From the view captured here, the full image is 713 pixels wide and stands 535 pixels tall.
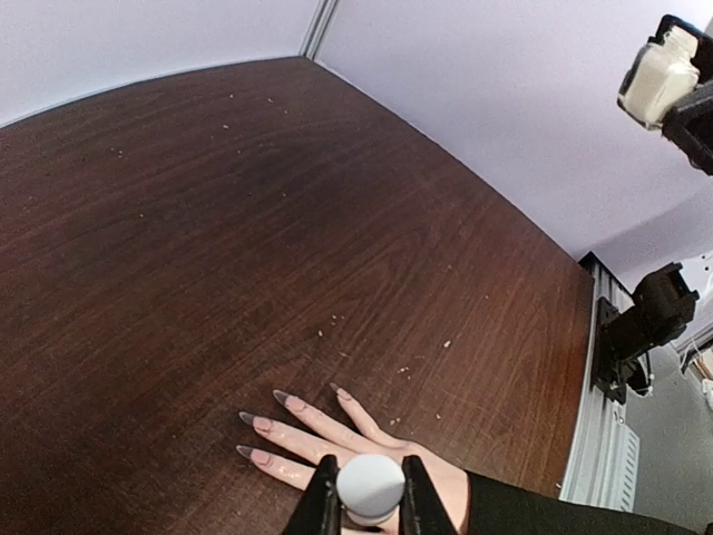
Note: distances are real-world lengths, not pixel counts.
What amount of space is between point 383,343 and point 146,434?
200mm

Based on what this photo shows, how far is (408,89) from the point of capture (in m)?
0.65

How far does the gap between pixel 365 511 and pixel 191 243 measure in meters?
0.28

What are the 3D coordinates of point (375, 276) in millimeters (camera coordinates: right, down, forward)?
(9, -2, 363)

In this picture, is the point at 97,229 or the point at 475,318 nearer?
the point at 97,229

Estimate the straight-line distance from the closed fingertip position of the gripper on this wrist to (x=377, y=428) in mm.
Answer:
165

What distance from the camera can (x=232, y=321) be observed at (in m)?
0.27

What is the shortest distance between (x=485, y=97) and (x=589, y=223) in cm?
28.9

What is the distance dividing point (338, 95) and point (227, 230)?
0.39 m

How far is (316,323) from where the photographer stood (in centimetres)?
30.2

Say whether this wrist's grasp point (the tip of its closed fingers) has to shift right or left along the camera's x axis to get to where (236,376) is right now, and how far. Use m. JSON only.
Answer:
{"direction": "left", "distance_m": 0.092}

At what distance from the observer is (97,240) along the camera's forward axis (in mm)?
256

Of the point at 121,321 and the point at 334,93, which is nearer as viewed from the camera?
the point at 121,321

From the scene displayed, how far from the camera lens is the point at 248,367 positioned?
255 mm

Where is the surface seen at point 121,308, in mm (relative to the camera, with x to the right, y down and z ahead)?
(-180, 22, 236)

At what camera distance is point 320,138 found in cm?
47.9

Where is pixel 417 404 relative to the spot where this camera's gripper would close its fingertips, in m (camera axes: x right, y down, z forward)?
(0.040, 0.050, 0.201)

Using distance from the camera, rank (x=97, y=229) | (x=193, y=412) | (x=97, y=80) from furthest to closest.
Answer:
(x=97, y=80) → (x=97, y=229) → (x=193, y=412)

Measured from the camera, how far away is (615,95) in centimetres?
46.0

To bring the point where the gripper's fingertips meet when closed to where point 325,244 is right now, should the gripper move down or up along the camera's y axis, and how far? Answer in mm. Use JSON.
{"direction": "up", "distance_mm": 86}

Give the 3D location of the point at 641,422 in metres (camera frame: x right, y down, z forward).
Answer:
(0.380, 0.200, 0.397)

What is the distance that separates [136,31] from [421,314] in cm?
52.5

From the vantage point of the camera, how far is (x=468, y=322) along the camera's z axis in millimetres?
377

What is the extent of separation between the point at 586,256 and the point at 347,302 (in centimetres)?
51.9

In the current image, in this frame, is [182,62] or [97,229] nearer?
[97,229]

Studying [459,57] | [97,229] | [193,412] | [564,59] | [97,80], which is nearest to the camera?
[193,412]

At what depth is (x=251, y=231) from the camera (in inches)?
13.05
